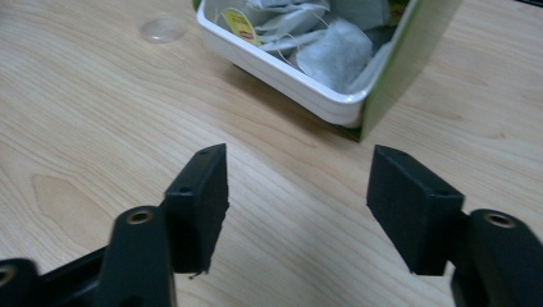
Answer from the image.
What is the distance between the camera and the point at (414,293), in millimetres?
About 153 millimetres.

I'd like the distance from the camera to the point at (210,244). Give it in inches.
It's 3.1 inches away.

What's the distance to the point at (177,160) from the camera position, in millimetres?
It's about 197 millimetres away.

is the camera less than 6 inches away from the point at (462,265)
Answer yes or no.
Yes

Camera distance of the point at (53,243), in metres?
0.160 metres or so.

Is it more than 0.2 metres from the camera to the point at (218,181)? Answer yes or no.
No

